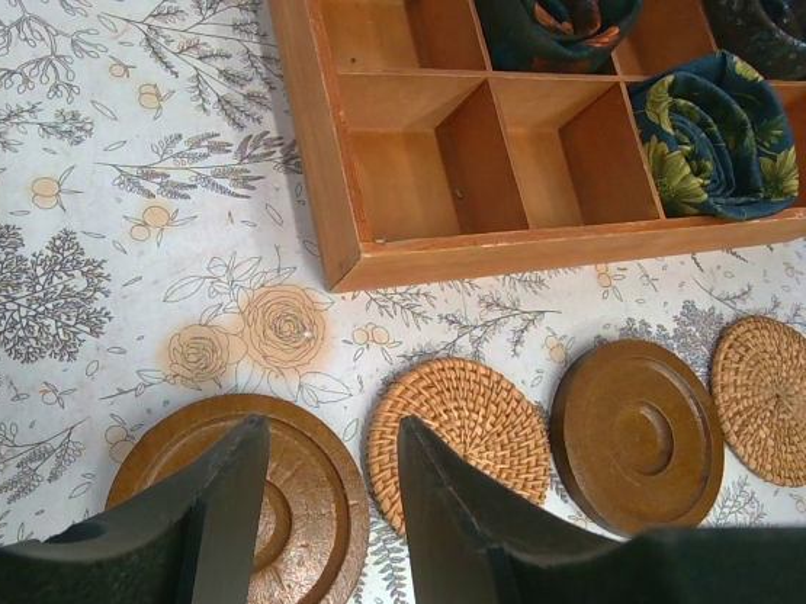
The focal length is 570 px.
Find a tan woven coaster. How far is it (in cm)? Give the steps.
Position in the image: (758, 366)
Edge pixels: (758, 317), (758, 474)
Apparent size = 474 - 317 = 157 px
True size ≈ 10.0 cm
Distance from the camera = focal length * true size / apparent size = 570 * 10.0 / 157 = 36.3 cm
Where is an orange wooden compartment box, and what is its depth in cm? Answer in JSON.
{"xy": [452, 167], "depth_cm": 30.6}
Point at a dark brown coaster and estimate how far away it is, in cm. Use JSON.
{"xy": [636, 436], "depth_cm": 30.8}
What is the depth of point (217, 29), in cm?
28.8
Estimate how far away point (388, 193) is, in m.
0.294
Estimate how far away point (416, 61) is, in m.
0.317
